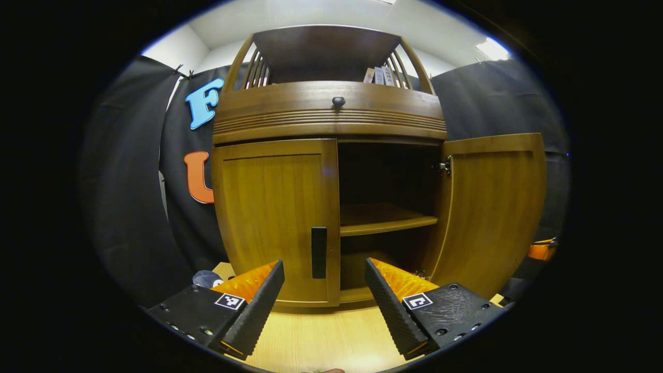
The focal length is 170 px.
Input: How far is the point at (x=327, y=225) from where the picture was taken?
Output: 310 mm
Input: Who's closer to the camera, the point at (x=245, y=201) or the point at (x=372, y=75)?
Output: the point at (x=245, y=201)
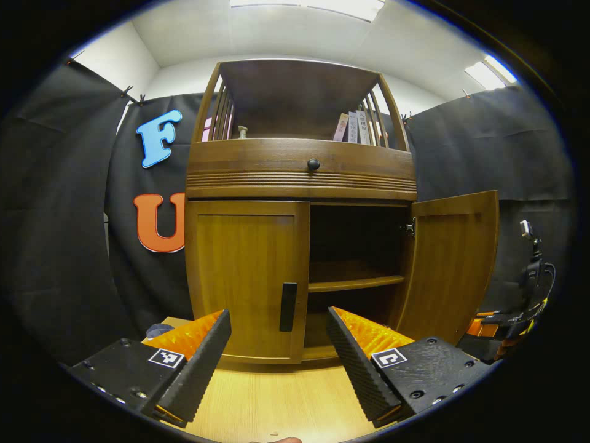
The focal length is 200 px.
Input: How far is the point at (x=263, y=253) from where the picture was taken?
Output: 378 mm
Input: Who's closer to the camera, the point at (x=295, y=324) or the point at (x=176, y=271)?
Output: the point at (x=295, y=324)
